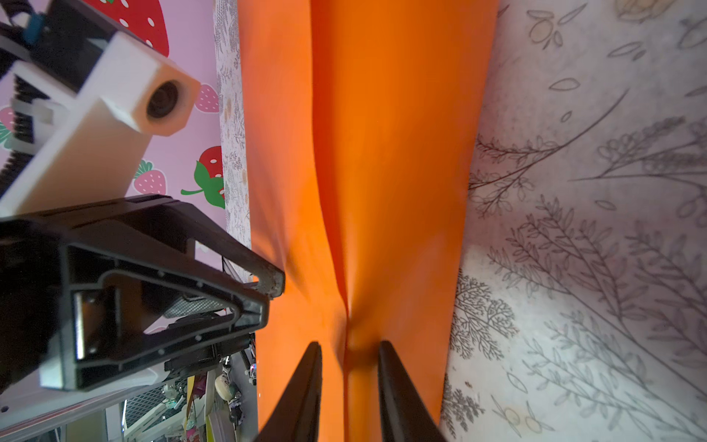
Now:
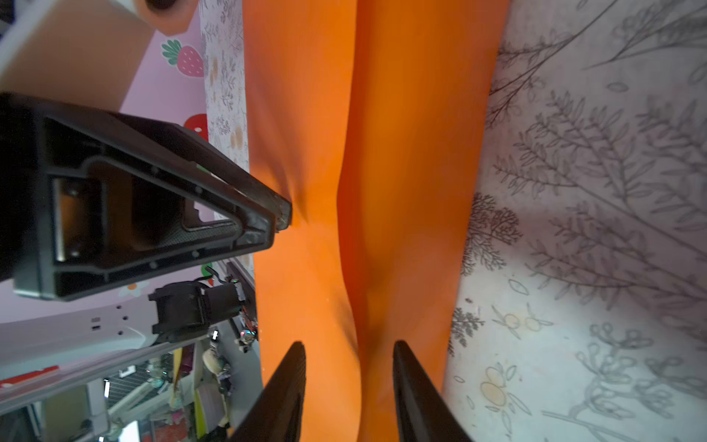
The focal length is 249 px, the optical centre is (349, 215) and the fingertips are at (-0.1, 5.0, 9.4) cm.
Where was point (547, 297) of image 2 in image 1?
[546, 400]
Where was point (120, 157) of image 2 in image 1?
[131, 267]
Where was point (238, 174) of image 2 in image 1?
[236, 251]
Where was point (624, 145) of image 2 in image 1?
[616, 264]
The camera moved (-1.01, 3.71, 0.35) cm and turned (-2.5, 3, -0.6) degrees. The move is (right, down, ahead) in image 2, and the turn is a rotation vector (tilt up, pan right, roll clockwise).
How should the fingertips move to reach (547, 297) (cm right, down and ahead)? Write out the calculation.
Match in image 1: (546, 400)
Lens distortion: small
Corrected for the turn = (546, 400) rotated by (2.5, -3, 0.6) degrees = (518, 379)
Parallax in y = 379 - 297 = 82 px
Pixels from centre = 379 - 215 = 164 px
Depth = (focal length * move down - pixels from centre * move ahead) / parallax = (249 * 3.71 - 164 * 0.35) / 82 = (923.79 - 57.4) / 82 = 866.39 / 82 = 10.6 cm
Right of the camera: about 8.5 cm
Down from the camera: about 3.3 cm
From the fingertips = (right, down, depth) - fingertips = (8.5, 3.3, 10.6) - (-0.1, 5.0, 9.4) = (8.6, -1.7, 1.2) cm
Between the fingers? no
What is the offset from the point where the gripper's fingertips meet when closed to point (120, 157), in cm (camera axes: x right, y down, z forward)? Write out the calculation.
Match in image 1: (131, 267)
Lens distortion: small
Corrected for the turn = (131, 267) rotated by (2.5, -3, 0.6) degrees = (108, 256)
Parallax in y = 256 - 157 = 99 px
Pixels from centre = 256 - 215 = 41 px
Depth = (focal length * move down - pixels from centre * move ahead) / parallax = (249 * 3.71 - 41 * 0.35) / 99 = (923.79 - 14.35) / 99 = 909.44 / 99 = 9.2 cm
Right of the camera = (x - centre x) * depth / focal length = (120 - 349) * 9.2 / 249 = -8.5 cm
Down from the camera = (y - centre y) * depth / focal length = (157 - 215) * 9.2 / 249 = -2.1 cm
From the fingertips = (right, down, depth) - fingertips = (-8.5, -2.1, 9.2) - (-0.1, 5.0, 9.4) = (-8.4, -7.1, -0.2) cm
Between the fingers? no
